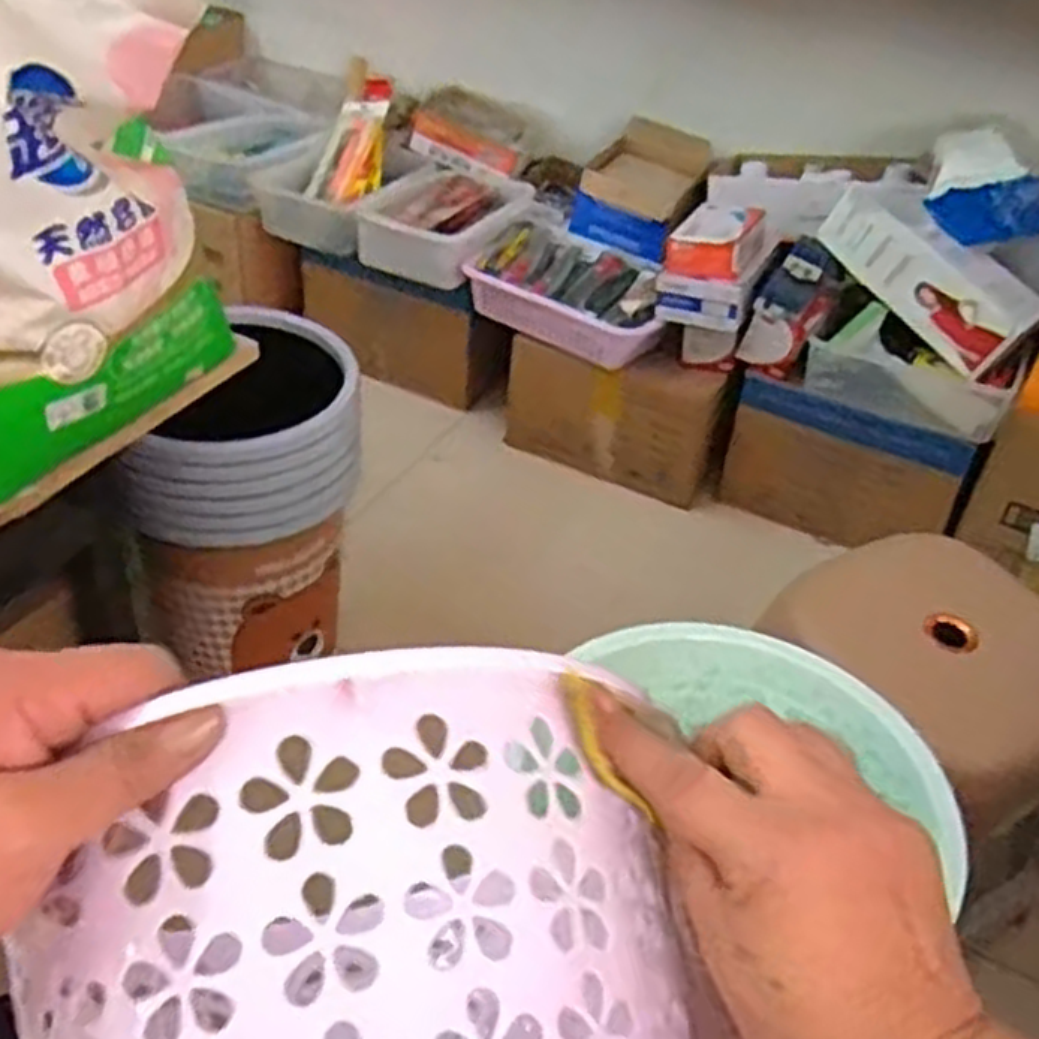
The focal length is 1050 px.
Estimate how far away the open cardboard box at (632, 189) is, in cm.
163.5
